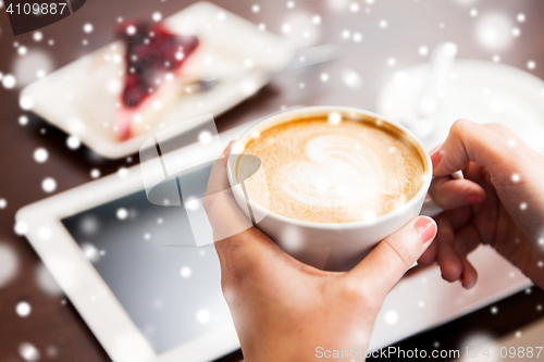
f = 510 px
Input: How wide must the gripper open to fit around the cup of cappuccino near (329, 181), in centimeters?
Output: 9.3
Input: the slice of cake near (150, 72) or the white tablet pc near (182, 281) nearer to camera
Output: white tablet pc
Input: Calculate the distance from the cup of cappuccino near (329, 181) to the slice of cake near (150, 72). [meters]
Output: 0.203
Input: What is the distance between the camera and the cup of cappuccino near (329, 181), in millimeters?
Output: 240
